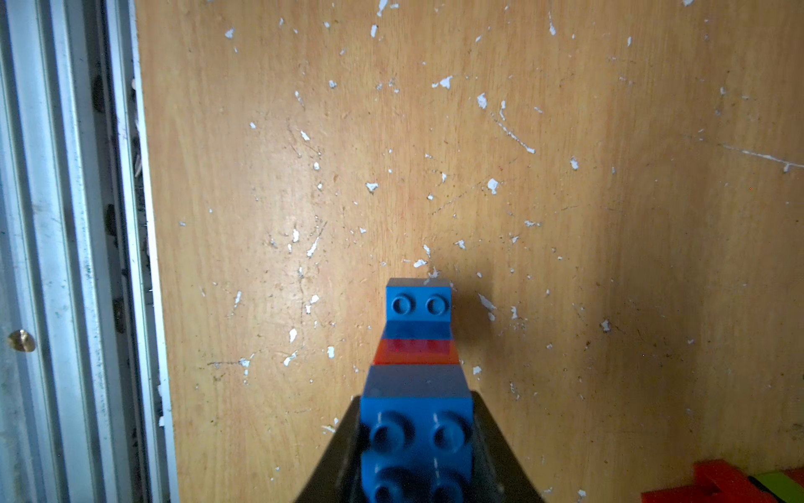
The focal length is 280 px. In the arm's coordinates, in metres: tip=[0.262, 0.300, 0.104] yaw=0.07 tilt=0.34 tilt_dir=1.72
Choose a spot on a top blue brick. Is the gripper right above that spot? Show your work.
Top blue brick: pixel (417, 299)
Spot straight below the gripper: (408, 410)
Offset right in the picture ~ 0.003 m
Offset up in the picture ~ 0.025 m
Picture right, in the arm's axes = (cos(yaw), sin(yaw)) = (cos(0.07), sin(0.07)) = (0.998, 0.070)
Picture up, in the arm's axes = (-sin(yaw), cos(yaw)) = (-0.070, 0.998)
Move = offset right * picture right + offset up * picture up = 0.003 * (0.998, 0.070) + 0.025 * (-0.070, 0.998) = (0.001, 0.025) m
Target = tip + move = (0.262, 0.300) + (0.001, 0.025) = (0.263, 0.325) m
Distance to move = sqrt(0.001**2 + 0.025**2) = 0.025 m
Lined up (within 0.02 m)? 0.025 >= 0.02, so no
